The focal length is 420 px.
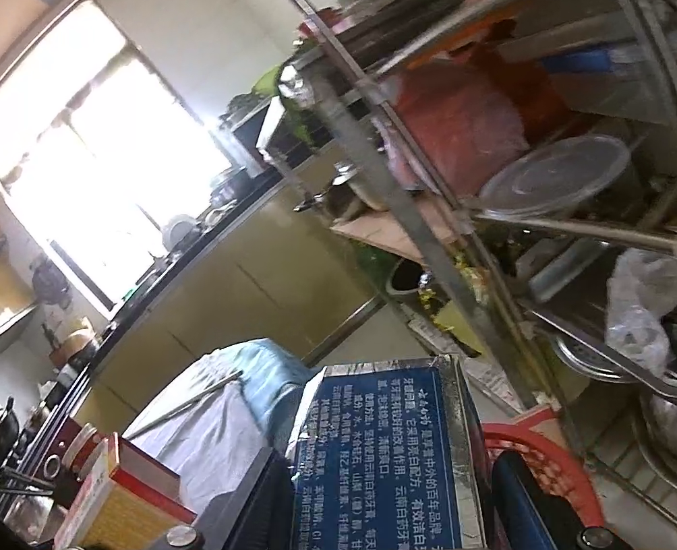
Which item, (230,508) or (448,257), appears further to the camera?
(448,257)

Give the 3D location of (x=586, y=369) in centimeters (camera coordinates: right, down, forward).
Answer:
(27.2, 9.6, 38.9)

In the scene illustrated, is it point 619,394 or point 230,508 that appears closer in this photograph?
point 230,508

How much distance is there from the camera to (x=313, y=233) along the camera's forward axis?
1.752 metres

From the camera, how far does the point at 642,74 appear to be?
0.999 ft

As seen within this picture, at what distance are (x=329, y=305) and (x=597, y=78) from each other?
5.015 ft

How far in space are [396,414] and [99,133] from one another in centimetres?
252.1

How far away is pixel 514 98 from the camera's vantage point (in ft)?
1.815

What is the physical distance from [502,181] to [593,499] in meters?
0.348

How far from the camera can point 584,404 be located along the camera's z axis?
2.179 ft

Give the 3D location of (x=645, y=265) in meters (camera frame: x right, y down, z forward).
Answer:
(0.362, -0.026, 0.398)

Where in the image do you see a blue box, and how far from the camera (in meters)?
(385, 464), 0.099 meters

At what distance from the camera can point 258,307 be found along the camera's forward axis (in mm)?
1762

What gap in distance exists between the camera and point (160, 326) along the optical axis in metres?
1.695

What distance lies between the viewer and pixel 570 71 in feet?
1.372

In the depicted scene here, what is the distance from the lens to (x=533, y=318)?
1.698ft

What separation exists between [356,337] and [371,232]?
3.526 feet
